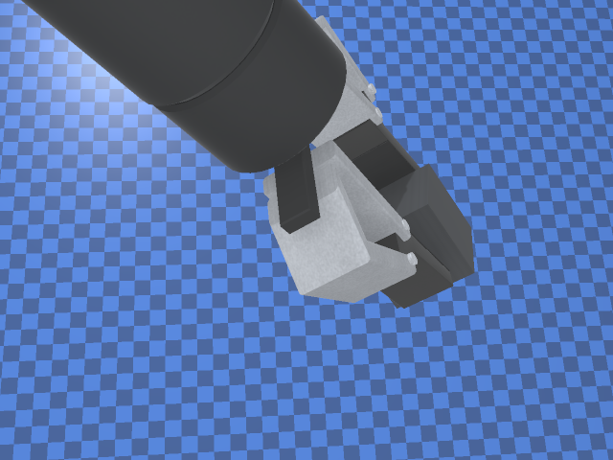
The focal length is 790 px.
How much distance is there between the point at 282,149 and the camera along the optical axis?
0.809 feet

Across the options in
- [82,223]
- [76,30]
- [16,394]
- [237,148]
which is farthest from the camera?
[82,223]

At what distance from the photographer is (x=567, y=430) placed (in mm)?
510

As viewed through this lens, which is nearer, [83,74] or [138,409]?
[138,409]

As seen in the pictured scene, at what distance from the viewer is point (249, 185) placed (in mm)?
545

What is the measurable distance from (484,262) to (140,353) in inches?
9.41

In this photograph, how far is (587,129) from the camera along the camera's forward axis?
583 mm

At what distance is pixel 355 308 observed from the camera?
0.52 metres

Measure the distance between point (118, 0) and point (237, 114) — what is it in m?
0.05

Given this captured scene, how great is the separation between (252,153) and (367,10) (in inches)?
15.16

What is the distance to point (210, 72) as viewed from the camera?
8.67 inches

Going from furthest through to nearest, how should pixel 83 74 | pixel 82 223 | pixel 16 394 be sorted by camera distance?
pixel 83 74 → pixel 82 223 → pixel 16 394

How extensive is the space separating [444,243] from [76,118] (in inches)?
13.13

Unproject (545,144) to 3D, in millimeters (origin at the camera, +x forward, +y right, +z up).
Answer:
(576, 175, 63)

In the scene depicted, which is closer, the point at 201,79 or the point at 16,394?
the point at 201,79

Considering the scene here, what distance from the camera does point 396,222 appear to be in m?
0.27

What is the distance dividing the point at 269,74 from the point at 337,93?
2.8cm

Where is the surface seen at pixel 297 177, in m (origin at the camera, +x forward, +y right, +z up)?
(0.246, -0.003, 0.016)

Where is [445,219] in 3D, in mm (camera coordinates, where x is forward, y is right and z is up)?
(314, 56, 4)

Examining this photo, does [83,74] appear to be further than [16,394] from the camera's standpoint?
Yes

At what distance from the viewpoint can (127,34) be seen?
208mm

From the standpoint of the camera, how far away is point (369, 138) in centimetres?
32.0
